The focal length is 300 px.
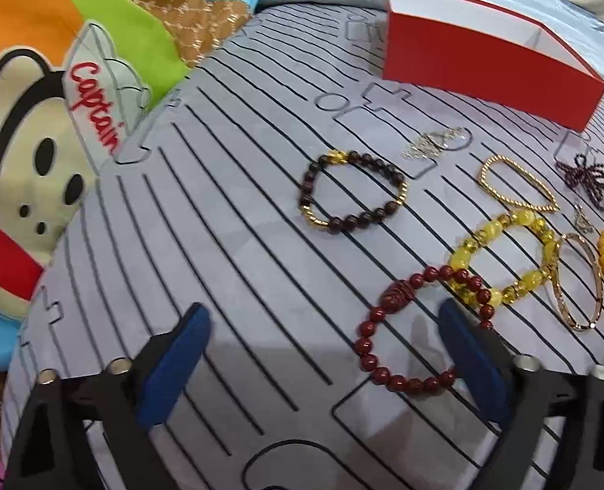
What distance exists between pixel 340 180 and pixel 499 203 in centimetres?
10.5

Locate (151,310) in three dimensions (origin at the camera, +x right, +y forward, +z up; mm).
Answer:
(-78, 139, -35)

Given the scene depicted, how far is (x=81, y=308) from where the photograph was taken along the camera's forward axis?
0.138 m

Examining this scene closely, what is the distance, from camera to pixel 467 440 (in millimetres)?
99

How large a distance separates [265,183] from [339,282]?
0.075 metres

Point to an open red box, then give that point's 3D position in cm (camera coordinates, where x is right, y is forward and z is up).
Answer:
(481, 62), at (14.9, 18.2, 15.0)

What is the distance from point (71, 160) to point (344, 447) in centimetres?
24.7

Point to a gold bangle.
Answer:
(581,327)

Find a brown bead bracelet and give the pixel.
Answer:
[389,172]

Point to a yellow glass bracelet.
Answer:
(460, 259)

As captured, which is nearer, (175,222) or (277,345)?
(277,345)

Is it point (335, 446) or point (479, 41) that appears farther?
point (479, 41)

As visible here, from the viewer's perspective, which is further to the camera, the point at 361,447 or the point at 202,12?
the point at 202,12

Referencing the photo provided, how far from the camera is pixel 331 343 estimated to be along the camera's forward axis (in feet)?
0.426

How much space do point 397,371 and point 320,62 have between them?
26.4 centimetres

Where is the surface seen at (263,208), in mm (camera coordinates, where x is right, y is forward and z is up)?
(-22, 167, 20)

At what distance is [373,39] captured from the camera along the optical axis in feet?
0.911

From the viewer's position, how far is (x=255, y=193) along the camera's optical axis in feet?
0.563

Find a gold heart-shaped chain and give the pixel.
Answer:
(491, 167)

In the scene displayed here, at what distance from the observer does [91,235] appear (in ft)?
0.533

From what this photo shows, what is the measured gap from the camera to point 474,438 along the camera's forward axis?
3.91 inches

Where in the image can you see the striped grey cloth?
(233, 218)

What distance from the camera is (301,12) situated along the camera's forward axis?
33.4 cm
